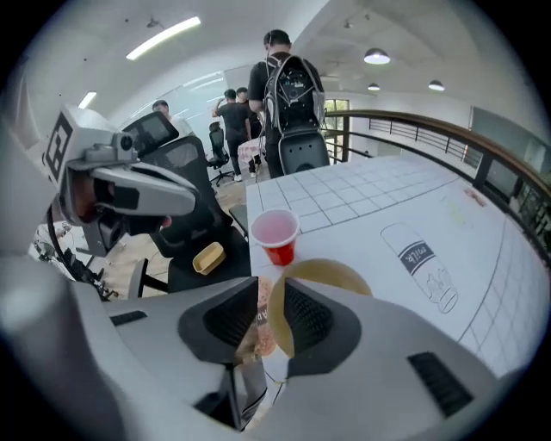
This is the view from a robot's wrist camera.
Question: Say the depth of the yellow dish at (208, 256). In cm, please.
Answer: 64.4 cm

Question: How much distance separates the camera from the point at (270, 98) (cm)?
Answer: 63.9 cm

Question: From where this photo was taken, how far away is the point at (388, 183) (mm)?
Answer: 352 mm

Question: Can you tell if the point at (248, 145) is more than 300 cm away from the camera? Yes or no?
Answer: no

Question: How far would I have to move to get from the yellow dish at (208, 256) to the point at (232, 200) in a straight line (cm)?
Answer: 167.4 cm

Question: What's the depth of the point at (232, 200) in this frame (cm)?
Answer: 220.1 cm

